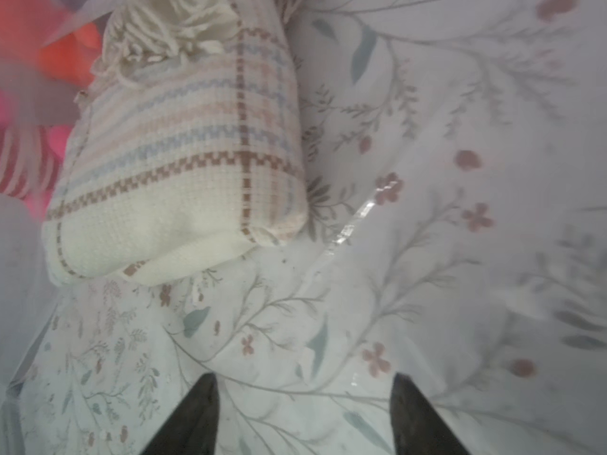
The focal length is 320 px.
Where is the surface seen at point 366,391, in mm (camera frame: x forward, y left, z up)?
(153, -29, -72)

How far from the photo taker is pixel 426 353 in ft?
0.462

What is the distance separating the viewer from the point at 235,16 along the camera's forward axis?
180 mm

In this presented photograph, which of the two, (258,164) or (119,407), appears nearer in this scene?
(258,164)

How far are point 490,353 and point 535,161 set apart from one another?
2.98 inches

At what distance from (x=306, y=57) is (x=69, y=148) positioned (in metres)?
0.183

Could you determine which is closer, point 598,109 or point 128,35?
point 598,109

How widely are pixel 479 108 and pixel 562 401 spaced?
11.6cm

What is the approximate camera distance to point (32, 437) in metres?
0.373

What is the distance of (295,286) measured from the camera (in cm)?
19.3

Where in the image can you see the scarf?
[178,156]

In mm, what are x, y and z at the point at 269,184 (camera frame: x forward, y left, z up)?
(157, 17, 20)

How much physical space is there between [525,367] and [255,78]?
0.566ft

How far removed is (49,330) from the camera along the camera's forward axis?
42.4 centimetres

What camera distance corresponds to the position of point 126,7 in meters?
0.213

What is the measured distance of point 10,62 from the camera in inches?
12.84

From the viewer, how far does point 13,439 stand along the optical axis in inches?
16.06

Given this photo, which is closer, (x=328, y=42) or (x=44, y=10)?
(x=328, y=42)
